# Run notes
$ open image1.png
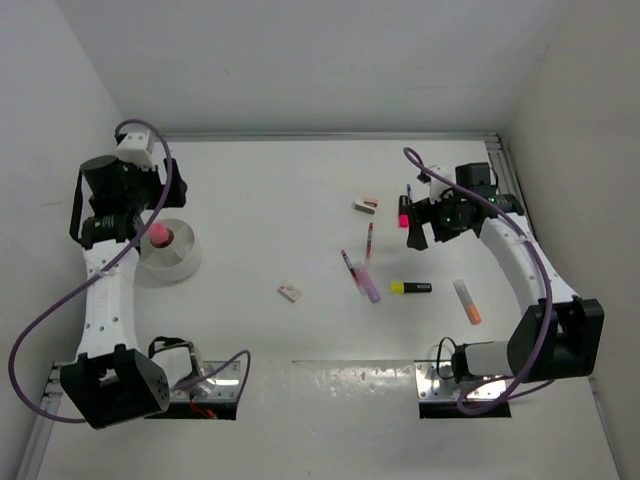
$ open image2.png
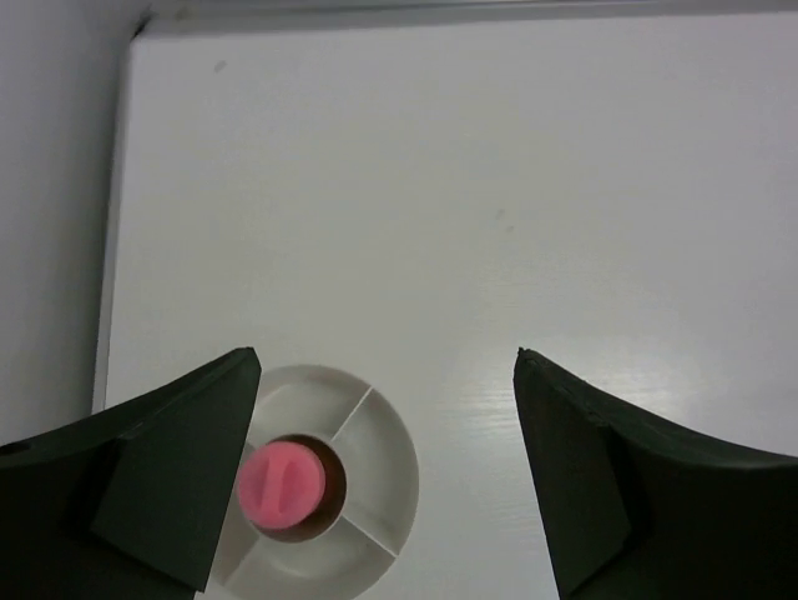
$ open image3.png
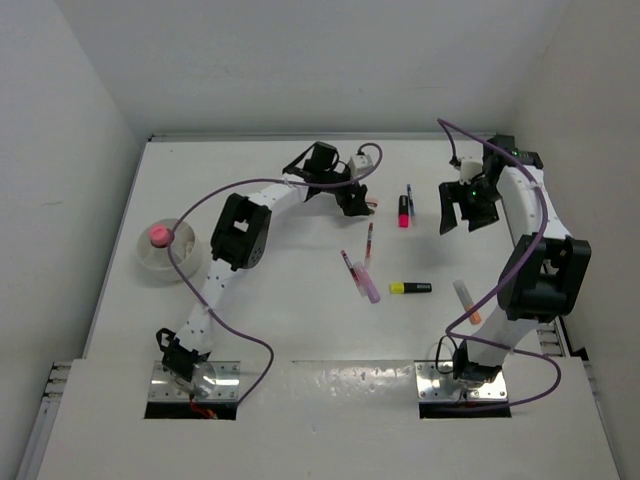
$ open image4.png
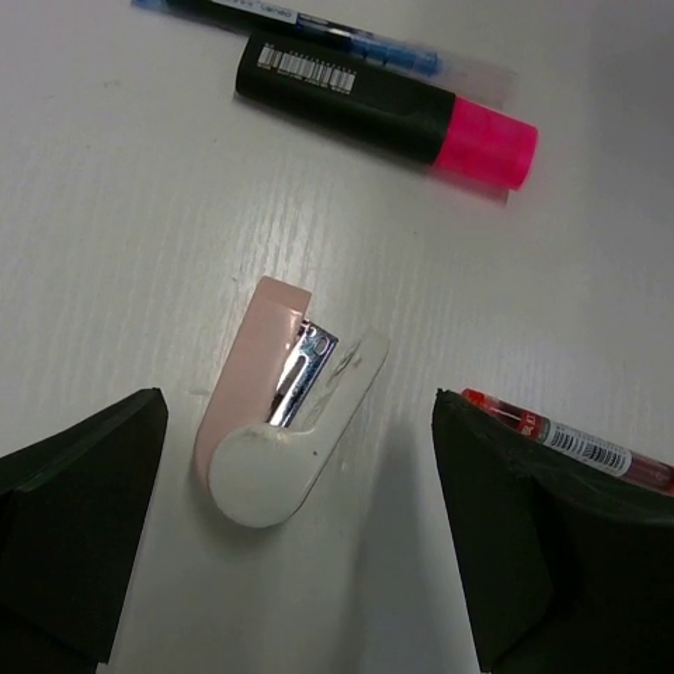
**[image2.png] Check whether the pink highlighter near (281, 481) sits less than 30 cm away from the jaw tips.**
yes

